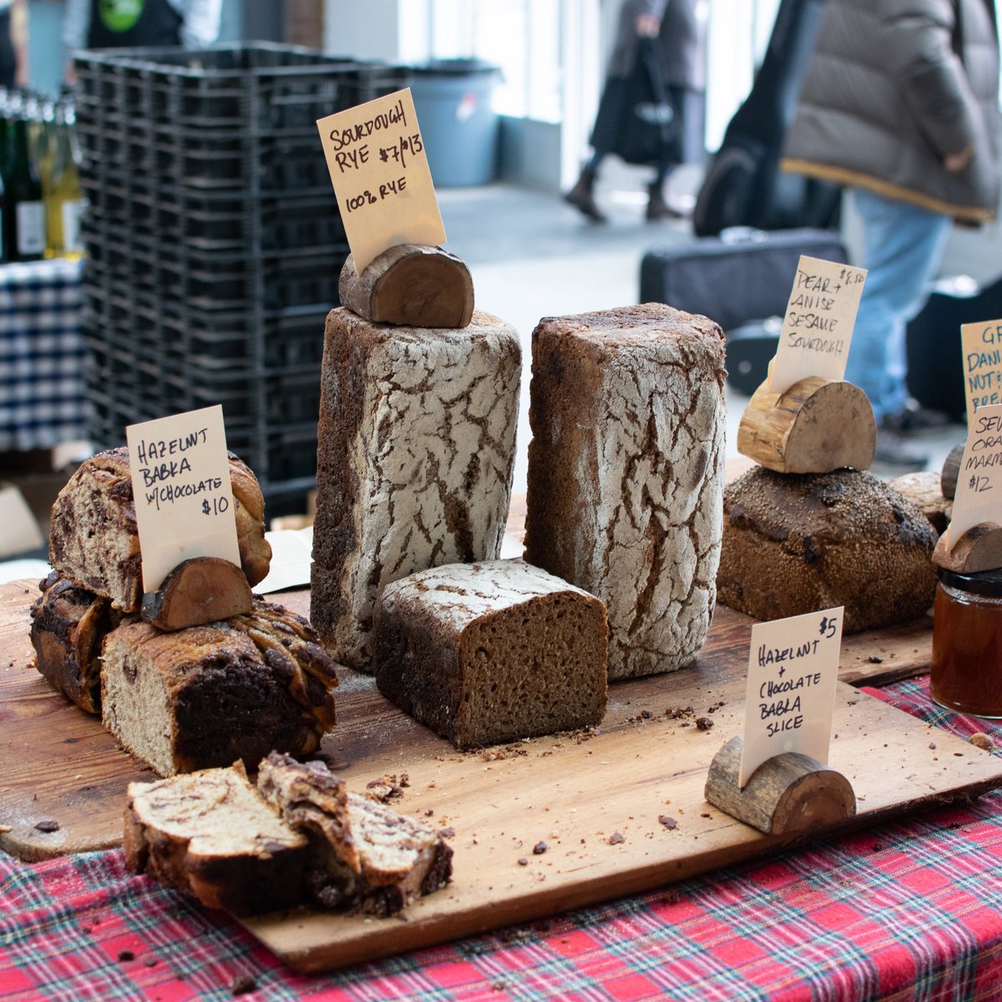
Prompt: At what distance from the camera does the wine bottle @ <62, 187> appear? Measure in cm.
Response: 367.1

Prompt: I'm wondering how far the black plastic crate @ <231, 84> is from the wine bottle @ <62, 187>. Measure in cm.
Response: 85.1

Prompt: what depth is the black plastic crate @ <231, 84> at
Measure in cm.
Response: 291.3

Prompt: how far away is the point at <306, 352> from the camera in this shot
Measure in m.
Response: 3.087

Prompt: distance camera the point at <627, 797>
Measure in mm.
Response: 2075

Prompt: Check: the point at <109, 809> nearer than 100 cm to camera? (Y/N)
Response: N

